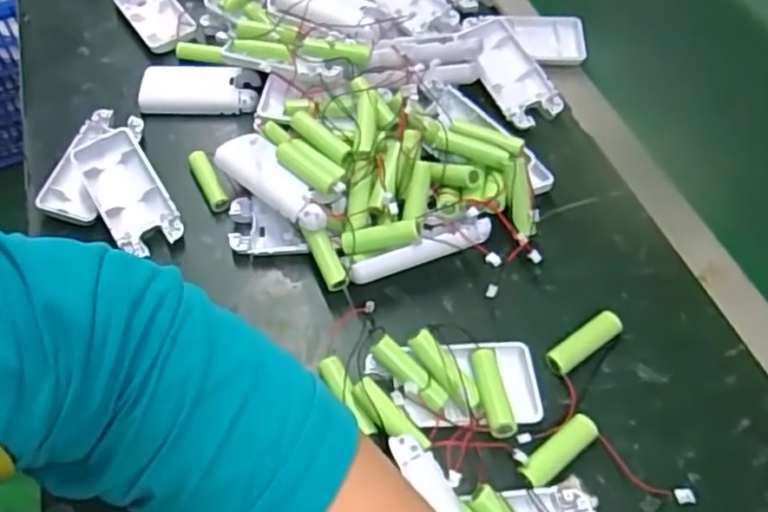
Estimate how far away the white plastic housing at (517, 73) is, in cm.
52.4
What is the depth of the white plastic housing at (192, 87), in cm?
53.7
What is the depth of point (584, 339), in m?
0.392
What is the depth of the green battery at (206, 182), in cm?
48.0
